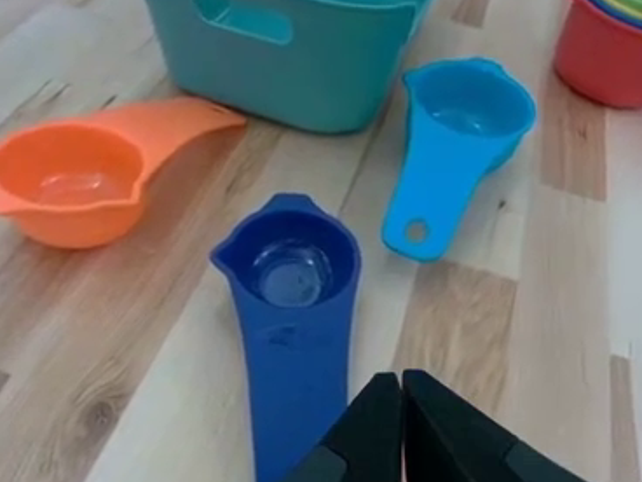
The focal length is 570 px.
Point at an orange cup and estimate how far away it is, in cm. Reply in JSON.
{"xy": [72, 168], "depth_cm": 24.6}
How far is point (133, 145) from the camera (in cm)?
24.5
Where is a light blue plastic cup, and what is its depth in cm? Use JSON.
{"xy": [471, 107], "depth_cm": 31.5}
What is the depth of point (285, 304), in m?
0.229
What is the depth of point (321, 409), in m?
0.193
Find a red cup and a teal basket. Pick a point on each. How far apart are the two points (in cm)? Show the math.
Red cup: pixel (618, 63), depth ≈ 33.9 cm
Teal basket: pixel (281, 46), depth ≈ 25.8 cm
Gap in the image plane ≈ 19.6 cm
Depth gap = 33.9 - 25.8 = 8.1 cm
Straight-line distance = √(gap in the image plane² + depth gap²) = √(19.6² + 8.1²) = 21.2 cm
